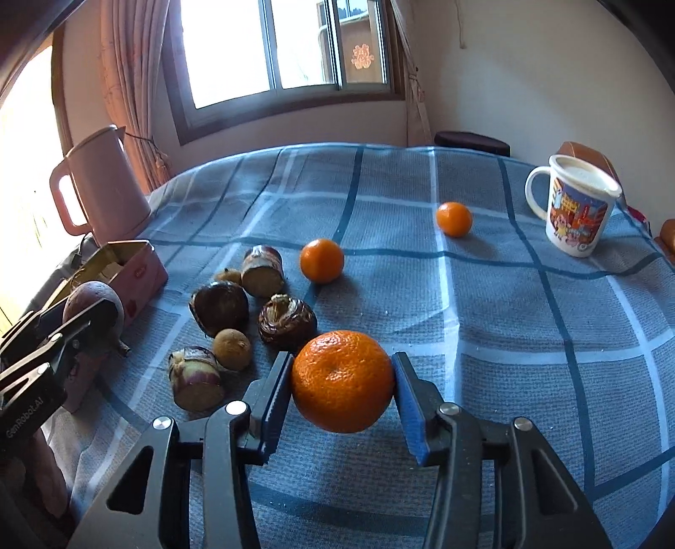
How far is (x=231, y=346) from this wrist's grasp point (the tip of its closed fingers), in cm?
6.8

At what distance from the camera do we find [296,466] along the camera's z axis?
0.352 feet

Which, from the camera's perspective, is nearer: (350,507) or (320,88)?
(350,507)

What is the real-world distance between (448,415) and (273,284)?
0.159 meters

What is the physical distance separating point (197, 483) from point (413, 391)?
0.126 meters

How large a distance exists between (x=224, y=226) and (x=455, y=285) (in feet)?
0.921

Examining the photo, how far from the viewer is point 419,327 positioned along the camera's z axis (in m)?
0.164

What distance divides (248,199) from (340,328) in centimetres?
25.6

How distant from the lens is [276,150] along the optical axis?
0.368 metres

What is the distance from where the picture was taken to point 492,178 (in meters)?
0.276

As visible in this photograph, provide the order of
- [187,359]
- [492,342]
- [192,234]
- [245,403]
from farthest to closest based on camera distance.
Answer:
1. [192,234]
2. [492,342]
3. [187,359]
4. [245,403]

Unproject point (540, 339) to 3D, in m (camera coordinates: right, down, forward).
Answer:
(0.143, 0.035, 0.142)

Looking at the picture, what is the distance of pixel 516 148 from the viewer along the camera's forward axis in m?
1.563

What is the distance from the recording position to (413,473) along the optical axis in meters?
0.097

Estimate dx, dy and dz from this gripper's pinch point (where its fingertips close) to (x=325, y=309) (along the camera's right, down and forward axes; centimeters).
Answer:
(-1.2, -2.3, 5.8)

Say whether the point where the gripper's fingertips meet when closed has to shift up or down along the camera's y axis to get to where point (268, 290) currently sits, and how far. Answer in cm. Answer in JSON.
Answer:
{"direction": "up", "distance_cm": 3.7}

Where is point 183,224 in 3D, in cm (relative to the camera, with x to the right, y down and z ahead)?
(-24.3, -10.4, 33.9)

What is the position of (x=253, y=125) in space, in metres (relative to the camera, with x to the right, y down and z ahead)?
(-0.443, -0.848, 1.075)

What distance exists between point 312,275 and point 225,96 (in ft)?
4.505

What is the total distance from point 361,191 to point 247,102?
123.0 centimetres

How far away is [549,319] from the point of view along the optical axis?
6.04 inches

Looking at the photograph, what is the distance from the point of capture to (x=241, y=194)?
0.342 metres

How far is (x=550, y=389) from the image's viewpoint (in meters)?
0.115

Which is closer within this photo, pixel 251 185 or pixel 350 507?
pixel 350 507

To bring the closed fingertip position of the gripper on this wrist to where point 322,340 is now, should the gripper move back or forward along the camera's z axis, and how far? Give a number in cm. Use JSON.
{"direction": "back", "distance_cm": 1.9}

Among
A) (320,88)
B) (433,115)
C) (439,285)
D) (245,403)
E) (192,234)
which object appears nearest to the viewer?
(245,403)
